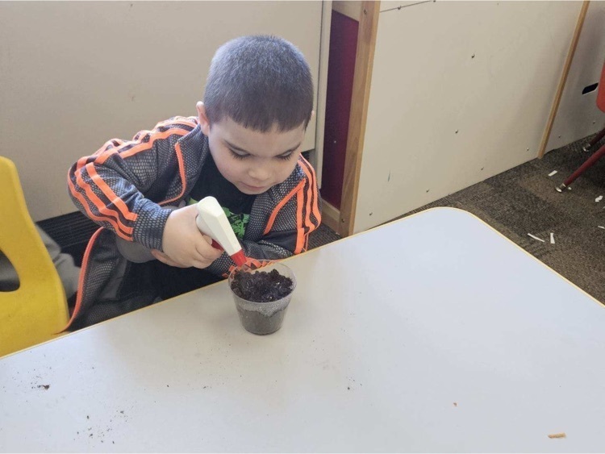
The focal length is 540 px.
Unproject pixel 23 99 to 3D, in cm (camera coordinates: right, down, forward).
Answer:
(-66, -30, 127)

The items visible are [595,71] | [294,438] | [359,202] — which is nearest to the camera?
[294,438]

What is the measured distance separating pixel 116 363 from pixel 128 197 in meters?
0.24

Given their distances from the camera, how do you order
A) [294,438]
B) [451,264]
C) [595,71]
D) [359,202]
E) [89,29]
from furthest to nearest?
1. [595,71]
2. [359,202]
3. [89,29]
4. [451,264]
5. [294,438]

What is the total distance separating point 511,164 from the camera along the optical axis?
2.41 m

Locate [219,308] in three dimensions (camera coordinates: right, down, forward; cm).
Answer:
(-12, 11, 76)

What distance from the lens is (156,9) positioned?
1.32 metres

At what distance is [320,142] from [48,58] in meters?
0.89

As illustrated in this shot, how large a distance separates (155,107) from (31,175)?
36 cm

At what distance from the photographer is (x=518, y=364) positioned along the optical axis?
0.70m

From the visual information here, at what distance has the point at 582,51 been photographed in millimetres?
2275

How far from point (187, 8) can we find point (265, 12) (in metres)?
0.24

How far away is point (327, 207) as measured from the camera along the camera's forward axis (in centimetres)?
206

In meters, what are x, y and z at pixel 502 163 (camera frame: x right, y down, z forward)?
(0.88, -0.28, 2.37)

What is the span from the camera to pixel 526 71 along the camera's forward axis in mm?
2115

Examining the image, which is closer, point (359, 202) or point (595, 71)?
point (359, 202)

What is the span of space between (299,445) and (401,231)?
43 centimetres

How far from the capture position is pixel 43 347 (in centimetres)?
68

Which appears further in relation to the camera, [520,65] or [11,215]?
[520,65]

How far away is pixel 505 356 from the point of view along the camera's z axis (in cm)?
71

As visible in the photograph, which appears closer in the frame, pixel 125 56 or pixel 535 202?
pixel 125 56

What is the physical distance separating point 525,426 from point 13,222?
0.90 m

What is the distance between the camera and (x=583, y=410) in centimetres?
65
